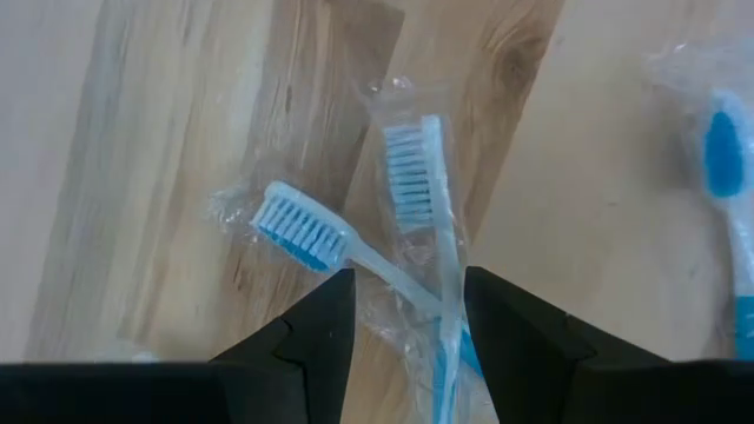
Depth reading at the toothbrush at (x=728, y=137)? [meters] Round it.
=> 0.11
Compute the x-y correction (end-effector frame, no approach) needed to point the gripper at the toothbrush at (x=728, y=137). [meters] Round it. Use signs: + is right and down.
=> (+0.09, -0.04)
